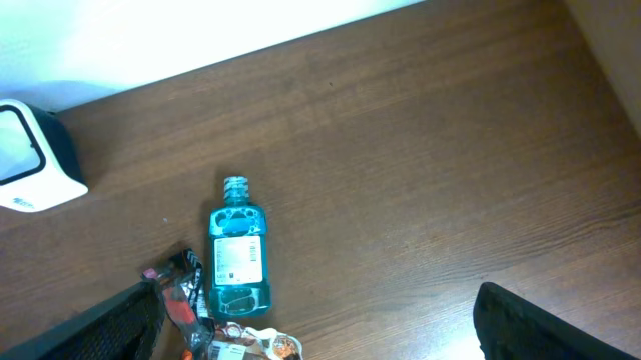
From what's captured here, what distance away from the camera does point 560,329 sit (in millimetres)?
65

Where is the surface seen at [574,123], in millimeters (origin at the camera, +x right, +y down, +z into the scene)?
(386, -84, 484)

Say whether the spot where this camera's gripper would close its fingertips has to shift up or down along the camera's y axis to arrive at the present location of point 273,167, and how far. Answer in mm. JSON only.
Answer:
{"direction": "up", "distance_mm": 51}

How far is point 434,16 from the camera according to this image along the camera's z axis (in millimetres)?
517

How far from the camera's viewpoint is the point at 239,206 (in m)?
0.420

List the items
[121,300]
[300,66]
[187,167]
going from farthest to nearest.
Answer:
[300,66] > [187,167] > [121,300]

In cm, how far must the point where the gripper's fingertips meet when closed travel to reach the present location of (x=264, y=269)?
33.3

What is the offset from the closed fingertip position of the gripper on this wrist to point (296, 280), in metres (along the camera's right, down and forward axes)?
(-0.027, 0.101, 0.339)

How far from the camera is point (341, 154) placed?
18.47 inches

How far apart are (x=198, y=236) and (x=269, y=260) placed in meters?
0.103

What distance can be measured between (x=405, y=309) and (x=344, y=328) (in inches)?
3.33

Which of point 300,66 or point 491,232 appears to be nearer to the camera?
point 491,232

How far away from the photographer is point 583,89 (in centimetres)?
49.5

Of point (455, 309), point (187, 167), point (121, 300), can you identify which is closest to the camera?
point (121, 300)

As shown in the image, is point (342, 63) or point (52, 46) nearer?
point (52, 46)

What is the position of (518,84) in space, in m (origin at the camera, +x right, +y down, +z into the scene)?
(0.309, -0.146, 0.495)

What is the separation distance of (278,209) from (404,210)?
17.4cm

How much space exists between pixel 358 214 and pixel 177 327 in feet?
0.894

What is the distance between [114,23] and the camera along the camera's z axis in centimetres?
37.3

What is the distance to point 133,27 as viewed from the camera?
1.270 ft

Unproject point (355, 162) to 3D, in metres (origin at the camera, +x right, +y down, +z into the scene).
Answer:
(0.054, -0.024, 0.467)

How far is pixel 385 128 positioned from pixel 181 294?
0.354m

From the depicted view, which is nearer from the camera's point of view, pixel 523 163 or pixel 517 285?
pixel 517 285

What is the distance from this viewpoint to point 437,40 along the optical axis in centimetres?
50.8

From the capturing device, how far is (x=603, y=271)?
17.35 inches

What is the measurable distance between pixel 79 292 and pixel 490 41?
2.297 ft

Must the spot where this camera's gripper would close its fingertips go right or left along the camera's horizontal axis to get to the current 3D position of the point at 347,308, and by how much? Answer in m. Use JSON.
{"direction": "right", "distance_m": 0.039}
